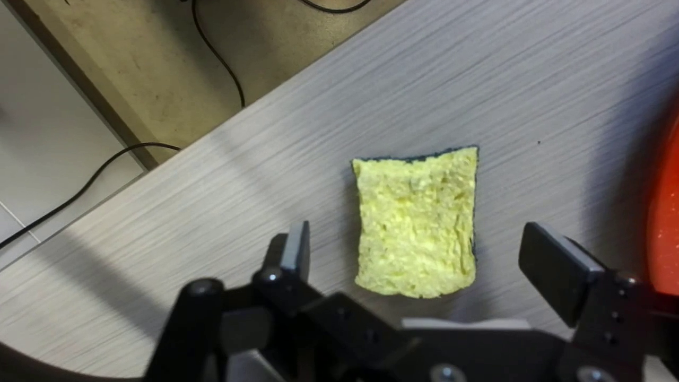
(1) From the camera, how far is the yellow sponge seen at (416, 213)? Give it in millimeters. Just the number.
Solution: 162
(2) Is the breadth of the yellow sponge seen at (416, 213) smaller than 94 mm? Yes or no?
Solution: Yes
